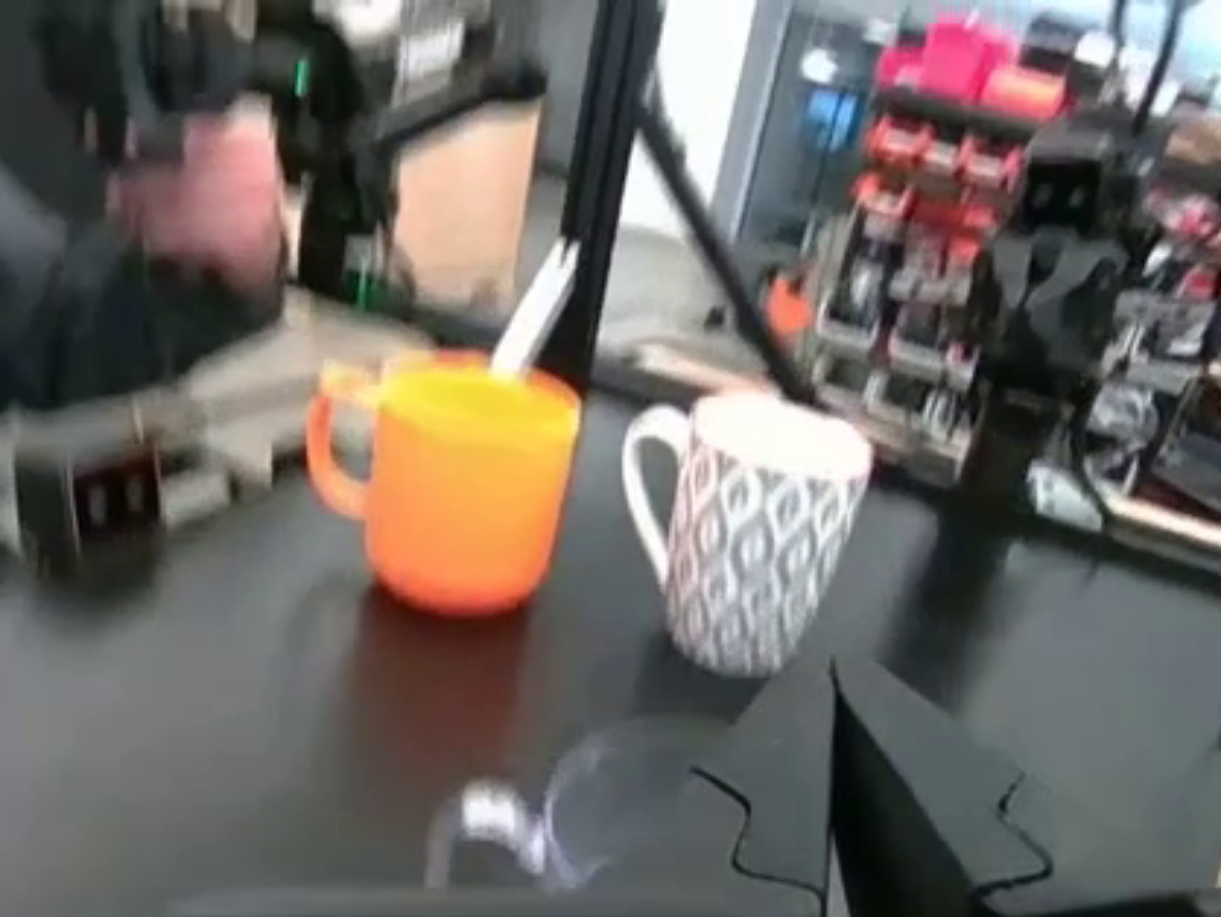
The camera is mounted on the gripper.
**Question:** Tell me if the orange mug would slide into a 20 centimeters opening without touching the sides. True or false?
**Answer:** True.

**Question:** For this image, determine the depth of the handle near (664, 424). Use a full sentence.
**Answer:** The distance between the lens and the handle near (664, 424) is 43 centimeters.

